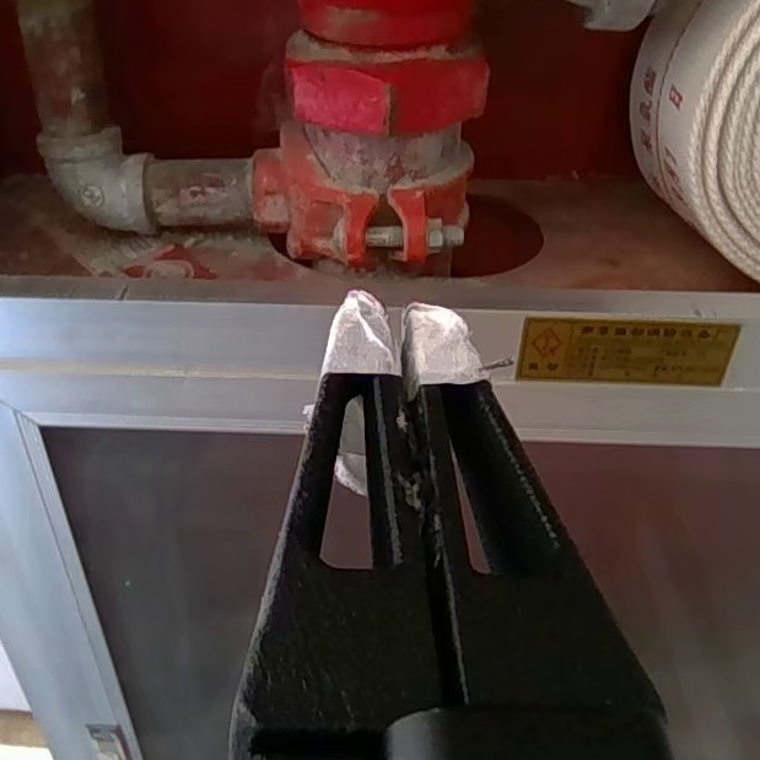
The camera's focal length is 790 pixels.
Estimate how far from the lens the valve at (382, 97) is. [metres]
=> 0.331
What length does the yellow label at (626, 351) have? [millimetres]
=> 93
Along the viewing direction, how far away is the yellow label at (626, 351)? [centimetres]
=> 34.6
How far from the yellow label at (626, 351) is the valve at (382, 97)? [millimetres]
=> 153
